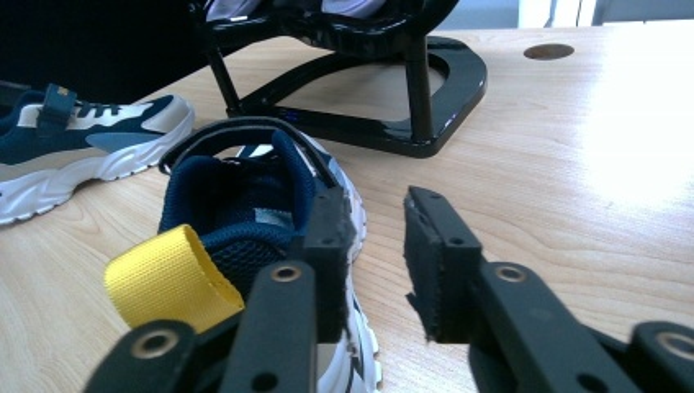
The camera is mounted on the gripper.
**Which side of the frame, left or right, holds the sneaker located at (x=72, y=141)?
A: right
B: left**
B: left

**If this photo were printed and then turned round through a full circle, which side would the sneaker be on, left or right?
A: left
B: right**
A: left

